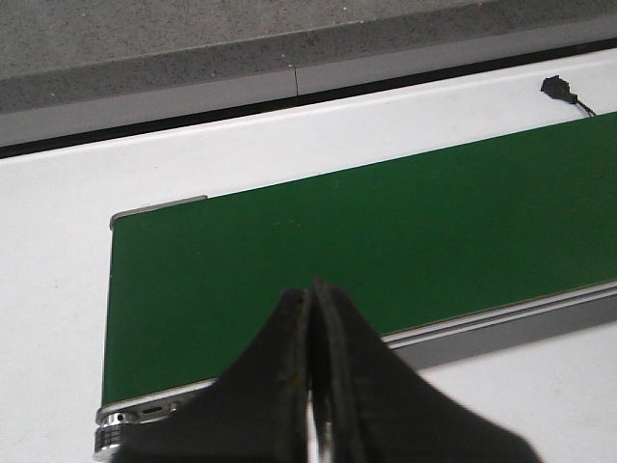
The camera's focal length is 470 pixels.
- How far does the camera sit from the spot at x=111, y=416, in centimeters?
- 28.0 centimeters or so.
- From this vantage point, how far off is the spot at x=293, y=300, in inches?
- About 4.3 inches from the camera.
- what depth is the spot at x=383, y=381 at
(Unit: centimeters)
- Close to 7.5 centimeters.
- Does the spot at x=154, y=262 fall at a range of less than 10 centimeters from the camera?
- no
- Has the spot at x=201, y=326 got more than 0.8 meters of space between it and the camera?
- no
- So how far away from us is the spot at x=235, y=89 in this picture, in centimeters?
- Around 53.5 centimeters.
